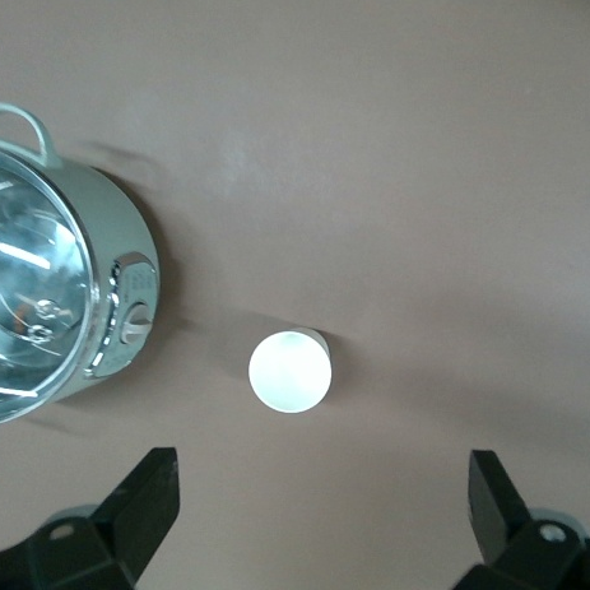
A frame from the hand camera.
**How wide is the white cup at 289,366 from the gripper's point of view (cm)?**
Approximately 7.6 centimeters.

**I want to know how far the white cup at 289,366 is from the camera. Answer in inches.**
Approximately 18.2 inches.

